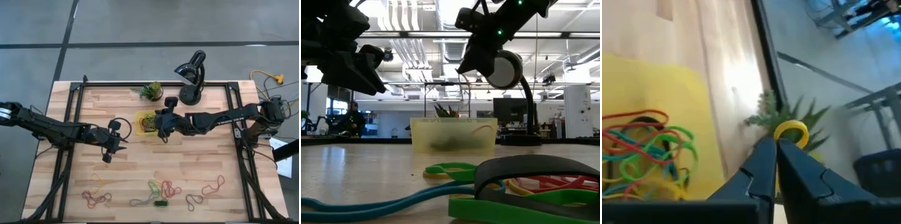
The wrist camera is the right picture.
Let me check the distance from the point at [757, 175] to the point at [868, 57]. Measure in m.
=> Roughly 4.78 metres.
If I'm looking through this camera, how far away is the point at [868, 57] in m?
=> Roughly 4.25 metres.
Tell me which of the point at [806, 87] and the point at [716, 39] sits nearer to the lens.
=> The point at [716, 39].
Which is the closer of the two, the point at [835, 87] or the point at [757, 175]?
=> The point at [757, 175].
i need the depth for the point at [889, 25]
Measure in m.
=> Roughly 3.91 metres.
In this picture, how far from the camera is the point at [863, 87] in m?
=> Roughly 3.56 metres.
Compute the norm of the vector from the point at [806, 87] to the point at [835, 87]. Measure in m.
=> Roughly 0.66 metres.
